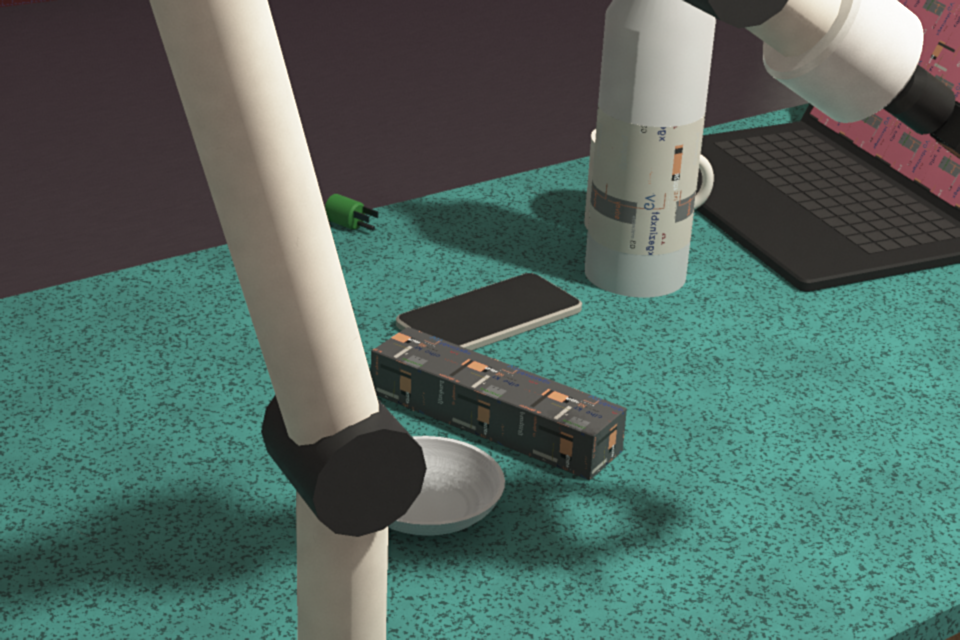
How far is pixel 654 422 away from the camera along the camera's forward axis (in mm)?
1253

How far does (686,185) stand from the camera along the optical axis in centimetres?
139.1

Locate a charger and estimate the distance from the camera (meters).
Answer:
(349,212), 1.502 meters

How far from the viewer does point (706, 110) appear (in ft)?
12.425

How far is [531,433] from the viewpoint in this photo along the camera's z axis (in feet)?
3.919

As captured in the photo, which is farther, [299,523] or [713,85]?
[713,85]

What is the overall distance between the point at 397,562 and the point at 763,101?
9.593 feet

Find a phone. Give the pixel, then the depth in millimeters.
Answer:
(493,311), 1376 millimeters

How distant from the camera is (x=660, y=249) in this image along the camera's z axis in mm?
1408

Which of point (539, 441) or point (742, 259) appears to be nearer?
point (539, 441)

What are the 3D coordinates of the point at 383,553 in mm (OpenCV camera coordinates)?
(-51, 123, 889)

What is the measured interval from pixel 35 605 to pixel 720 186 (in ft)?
2.686

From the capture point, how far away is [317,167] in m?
3.418

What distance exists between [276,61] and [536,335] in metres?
0.656

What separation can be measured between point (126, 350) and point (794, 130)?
76.9 cm

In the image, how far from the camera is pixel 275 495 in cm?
114.9

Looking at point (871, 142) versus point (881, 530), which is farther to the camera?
point (871, 142)

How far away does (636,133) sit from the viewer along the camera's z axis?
135.8 cm

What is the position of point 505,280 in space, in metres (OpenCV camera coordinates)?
(0.022, -0.033, 1.425)
